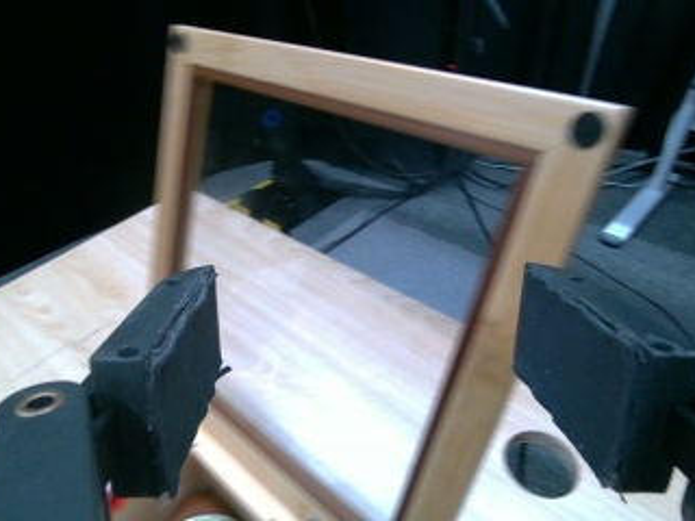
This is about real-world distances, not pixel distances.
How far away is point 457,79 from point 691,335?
1366 millimetres

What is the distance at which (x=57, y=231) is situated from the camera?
1.277 meters

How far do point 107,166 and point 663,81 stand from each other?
1.866 metres

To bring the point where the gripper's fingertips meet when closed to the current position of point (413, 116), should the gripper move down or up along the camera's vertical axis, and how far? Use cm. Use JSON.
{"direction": "up", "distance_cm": 6.1}

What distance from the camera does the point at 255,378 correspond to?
0.278m

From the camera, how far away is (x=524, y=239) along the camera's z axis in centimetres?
16.0

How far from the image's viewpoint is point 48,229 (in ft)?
4.130

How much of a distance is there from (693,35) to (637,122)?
323mm

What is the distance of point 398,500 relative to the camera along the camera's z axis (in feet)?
0.692

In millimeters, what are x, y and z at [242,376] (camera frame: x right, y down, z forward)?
(-64, 71, 285)

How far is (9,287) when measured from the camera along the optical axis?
519 millimetres

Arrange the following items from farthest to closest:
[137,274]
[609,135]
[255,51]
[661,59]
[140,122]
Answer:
1. [661,59]
2. [140,122]
3. [137,274]
4. [255,51]
5. [609,135]

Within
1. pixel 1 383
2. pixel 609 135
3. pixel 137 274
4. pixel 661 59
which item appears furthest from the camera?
pixel 661 59

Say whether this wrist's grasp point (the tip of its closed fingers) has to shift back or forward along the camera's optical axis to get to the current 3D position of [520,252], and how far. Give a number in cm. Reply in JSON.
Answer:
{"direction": "forward", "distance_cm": 4.9}

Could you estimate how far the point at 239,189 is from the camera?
259 mm

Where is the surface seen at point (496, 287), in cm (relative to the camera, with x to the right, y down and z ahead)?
(5.2, 1.0, 16.9)

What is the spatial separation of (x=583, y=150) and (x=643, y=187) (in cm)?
186.3

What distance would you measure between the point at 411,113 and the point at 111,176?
1.343 m

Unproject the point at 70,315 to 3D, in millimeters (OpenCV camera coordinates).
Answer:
(-290, 58, 480)

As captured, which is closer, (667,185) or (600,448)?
(600,448)

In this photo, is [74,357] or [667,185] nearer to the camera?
[74,357]

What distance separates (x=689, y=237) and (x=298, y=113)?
5.523 feet

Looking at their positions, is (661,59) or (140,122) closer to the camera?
(140,122)

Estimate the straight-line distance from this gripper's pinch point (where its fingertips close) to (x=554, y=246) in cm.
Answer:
7.7

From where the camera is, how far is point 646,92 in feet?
5.718

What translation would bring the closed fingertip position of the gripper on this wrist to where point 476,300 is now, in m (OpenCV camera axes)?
(0.044, 0.008, 0.065)

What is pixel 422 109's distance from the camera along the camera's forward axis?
0.177 meters
